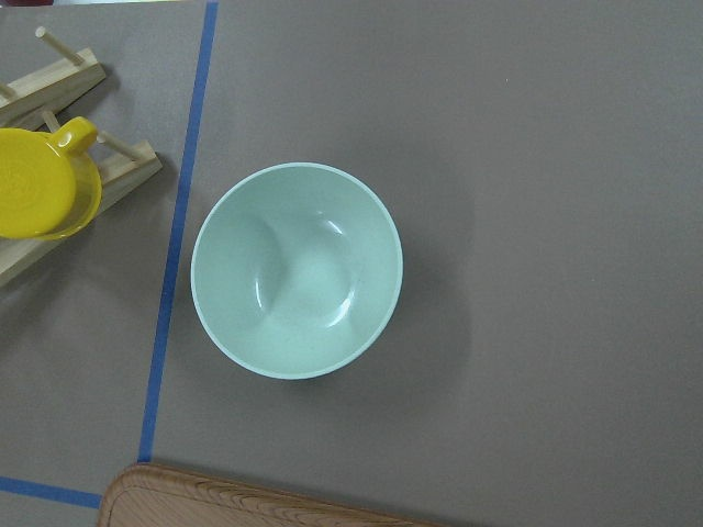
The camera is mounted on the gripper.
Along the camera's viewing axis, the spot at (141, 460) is 37.0 centimetres out.
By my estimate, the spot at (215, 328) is 32.2 centimetres from the camera.
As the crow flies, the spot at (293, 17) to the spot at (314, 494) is 35.9 centimetres.
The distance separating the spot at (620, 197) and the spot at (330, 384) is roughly 23.4 centimetres.
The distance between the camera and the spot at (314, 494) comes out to 34.5 centimetres.
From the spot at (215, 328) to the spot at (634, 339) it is 26.7 centimetres.
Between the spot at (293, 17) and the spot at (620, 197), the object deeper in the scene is the spot at (293, 17).
